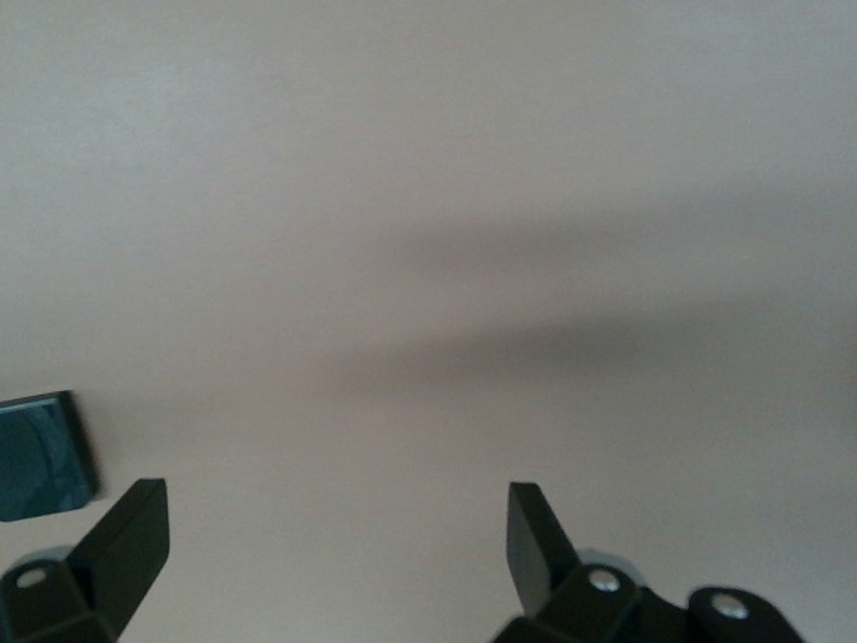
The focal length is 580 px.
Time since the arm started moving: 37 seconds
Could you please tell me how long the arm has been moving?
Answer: 37 seconds
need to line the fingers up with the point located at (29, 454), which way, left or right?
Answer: left
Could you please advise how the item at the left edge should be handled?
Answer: Bring it fully into view first, then grip it gently by its edges to avoid scratching its bluish face.
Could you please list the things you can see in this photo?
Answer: Dark flat rectangular object, black gripper fingers, pale surface
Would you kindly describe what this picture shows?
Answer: Two black gripper fingers reach in from the bottom over a plain, pale surface with soft shadows, and a dark, flat object with a bluish face is partly visible at the left edge.
